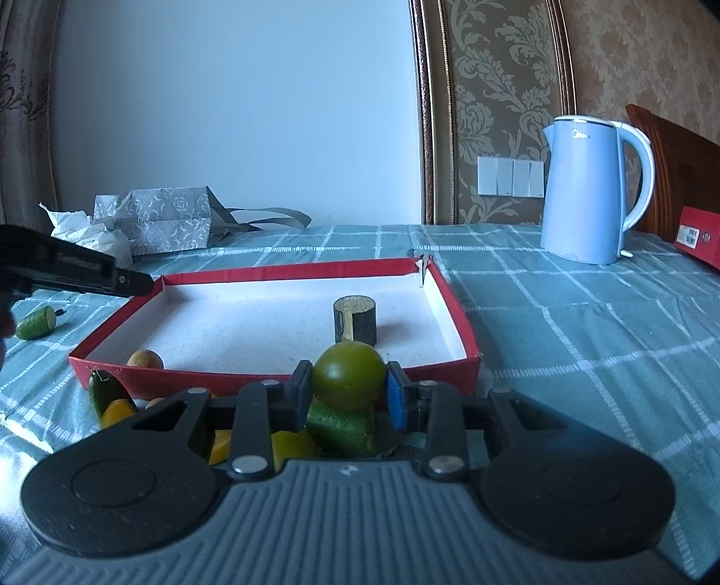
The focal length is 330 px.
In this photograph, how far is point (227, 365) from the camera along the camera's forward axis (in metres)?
0.256

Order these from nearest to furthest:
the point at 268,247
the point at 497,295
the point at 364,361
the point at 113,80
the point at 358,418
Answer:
the point at 364,361 → the point at 358,418 → the point at 497,295 → the point at 268,247 → the point at 113,80

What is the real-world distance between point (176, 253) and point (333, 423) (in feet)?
1.808

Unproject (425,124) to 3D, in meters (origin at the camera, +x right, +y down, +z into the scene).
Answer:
(0.171, -0.356, 0.665)

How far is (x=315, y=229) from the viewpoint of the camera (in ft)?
2.237

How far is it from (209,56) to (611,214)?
38.65 inches

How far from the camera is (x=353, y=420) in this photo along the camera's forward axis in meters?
0.162

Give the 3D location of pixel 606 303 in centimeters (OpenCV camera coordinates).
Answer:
(30.1, 2.0, 30.5)

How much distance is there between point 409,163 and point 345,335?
0.600 m

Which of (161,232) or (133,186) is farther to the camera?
(133,186)

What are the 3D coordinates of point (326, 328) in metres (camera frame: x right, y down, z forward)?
(-0.019, 0.038, 0.304)

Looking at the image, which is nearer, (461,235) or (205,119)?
(461,235)

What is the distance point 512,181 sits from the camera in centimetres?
69.4

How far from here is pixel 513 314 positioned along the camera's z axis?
30.9cm

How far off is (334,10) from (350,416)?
0.874 meters

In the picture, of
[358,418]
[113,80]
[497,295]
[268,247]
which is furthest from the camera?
[113,80]

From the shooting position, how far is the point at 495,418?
0.243ft

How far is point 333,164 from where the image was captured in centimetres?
77.3

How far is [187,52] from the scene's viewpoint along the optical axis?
2.258ft

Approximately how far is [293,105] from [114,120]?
60.9 centimetres

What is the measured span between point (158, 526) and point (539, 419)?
0.085 m

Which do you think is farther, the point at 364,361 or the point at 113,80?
the point at 113,80

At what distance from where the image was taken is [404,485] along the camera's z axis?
51mm
